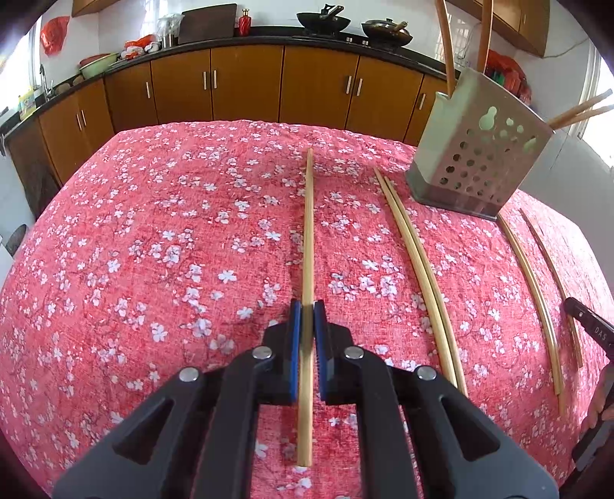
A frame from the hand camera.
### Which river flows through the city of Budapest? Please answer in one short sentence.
The Danube flows through the city of Budapest.

### The surface at (413, 228) and the red floral tablecloth at (154, 250): distance?
19.3 centimetres

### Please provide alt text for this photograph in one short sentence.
A black robotic gripper is positioned over a wooden stick on a table with a floral covering in a kitchen.

### Estimate how far from the lens the surface at (155, 316) is.
10.9 centimetres

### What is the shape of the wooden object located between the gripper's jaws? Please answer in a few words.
Long, thin and straight

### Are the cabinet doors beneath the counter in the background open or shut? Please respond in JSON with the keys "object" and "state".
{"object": "cabinet doors", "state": "shut"}

### What's the distance from my viewpoint to the red floral tablecloth at (154, 250)?
13.6 centimetres

